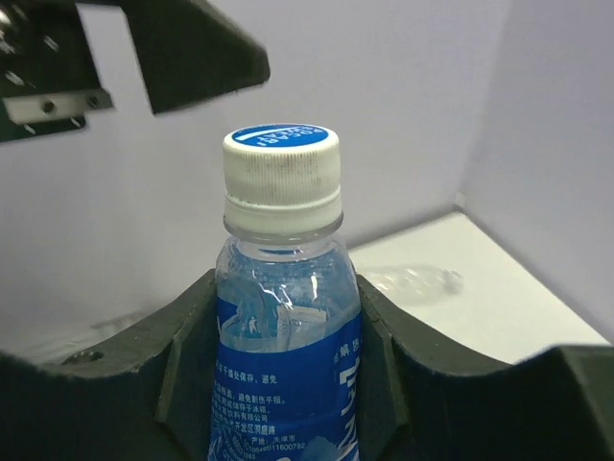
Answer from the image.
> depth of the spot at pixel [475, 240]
Around 93.0 centimeters.
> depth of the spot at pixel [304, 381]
Around 10.0 centimeters.
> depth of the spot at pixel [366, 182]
Around 81.3 centimeters.
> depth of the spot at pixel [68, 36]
Around 16.3 centimeters.
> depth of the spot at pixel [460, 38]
Around 69.2 centimeters.
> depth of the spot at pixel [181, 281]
Around 78.1 centimeters.
